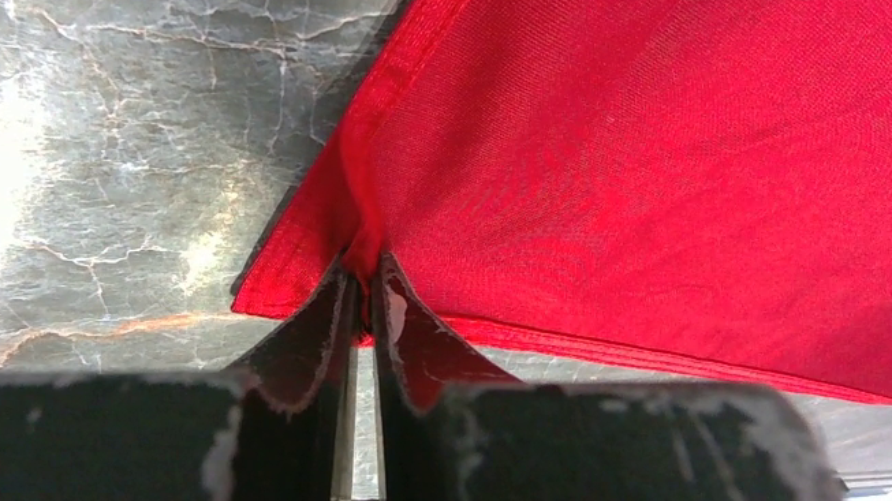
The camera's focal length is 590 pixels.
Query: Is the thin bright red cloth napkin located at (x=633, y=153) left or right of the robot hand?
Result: My answer: right.
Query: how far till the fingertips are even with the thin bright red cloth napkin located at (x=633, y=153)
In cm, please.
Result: Roughly 1.4 cm ahead of the tips.
